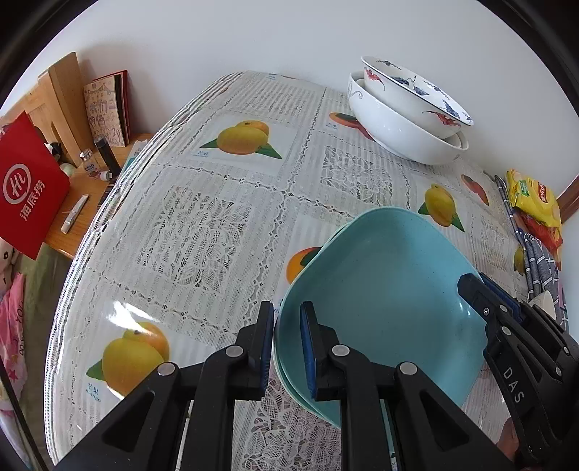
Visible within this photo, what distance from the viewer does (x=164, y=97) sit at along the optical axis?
36.9 cm

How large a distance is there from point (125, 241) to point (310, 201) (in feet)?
0.541

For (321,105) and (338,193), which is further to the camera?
(321,105)

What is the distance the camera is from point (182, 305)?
0.459 feet

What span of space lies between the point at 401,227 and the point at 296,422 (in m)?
0.154

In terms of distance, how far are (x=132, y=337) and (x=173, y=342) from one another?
0.033m

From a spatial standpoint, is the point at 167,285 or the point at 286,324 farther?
the point at 167,285

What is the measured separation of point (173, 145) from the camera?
0.202m

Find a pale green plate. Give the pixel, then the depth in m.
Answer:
(290, 377), 0.101 m

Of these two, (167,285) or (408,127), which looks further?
(408,127)

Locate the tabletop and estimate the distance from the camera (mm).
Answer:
(203, 232), 165 mm

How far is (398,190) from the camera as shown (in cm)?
21.9

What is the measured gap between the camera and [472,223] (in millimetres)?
228

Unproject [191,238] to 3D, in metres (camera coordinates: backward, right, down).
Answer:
(-0.161, -0.073, -0.011)

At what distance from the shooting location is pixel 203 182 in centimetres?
18.5

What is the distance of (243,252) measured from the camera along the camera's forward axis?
0.163 m

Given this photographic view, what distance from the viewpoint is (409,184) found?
22.6 cm

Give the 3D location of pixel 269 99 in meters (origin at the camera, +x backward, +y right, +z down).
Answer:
(-0.265, -0.024, -0.221)

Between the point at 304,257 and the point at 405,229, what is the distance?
0.079 meters

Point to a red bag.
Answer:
(27, 188)

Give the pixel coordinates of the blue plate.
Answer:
(384, 297)
